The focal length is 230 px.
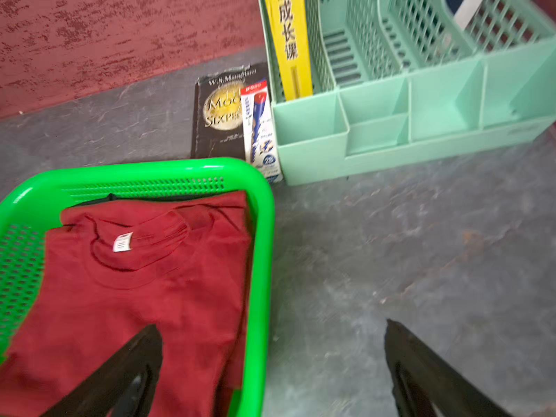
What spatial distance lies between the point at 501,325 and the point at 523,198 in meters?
0.141

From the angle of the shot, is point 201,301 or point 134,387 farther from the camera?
point 201,301

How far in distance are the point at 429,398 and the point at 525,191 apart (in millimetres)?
333

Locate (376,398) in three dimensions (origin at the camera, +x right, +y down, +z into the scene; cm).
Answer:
(9.7, 17.5, 23.7)

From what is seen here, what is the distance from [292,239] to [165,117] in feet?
1.163

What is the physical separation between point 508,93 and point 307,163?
279 millimetres

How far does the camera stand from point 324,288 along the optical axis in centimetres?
28.5

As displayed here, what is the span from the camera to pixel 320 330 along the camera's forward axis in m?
0.268

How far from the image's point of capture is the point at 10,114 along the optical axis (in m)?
0.584

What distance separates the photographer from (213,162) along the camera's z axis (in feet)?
0.917

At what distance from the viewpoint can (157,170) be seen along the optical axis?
0.291m

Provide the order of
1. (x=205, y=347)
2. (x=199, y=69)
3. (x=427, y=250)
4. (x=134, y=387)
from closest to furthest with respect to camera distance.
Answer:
(x=134, y=387) < (x=205, y=347) < (x=427, y=250) < (x=199, y=69)

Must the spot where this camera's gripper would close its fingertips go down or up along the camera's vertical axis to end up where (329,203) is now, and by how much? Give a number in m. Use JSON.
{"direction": "up", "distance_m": 0.057}

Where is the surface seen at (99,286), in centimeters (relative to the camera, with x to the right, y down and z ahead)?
(-22.1, 9.0, 28.0)

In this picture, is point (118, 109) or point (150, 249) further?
point (118, 109)

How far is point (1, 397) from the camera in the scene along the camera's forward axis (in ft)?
0.735

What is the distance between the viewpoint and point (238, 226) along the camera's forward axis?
0.900ft

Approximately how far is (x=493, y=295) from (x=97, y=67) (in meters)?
0.795

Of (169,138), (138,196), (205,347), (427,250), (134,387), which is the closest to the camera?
(134,387)

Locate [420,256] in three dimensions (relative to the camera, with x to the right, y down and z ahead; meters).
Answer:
(0.165, 0.052, 0.279)

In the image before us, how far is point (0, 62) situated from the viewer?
478 millimetres

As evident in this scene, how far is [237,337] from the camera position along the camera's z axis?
245 mm

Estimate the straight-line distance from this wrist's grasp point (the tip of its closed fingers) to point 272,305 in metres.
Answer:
0.202

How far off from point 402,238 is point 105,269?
1.205ft

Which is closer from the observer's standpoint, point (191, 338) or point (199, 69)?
point (191, 338)

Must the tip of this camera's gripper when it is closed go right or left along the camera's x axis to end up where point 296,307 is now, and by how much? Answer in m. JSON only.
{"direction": "right", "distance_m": 0.024}

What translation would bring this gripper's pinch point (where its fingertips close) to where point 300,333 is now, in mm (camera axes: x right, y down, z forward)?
(29, 84, 176)
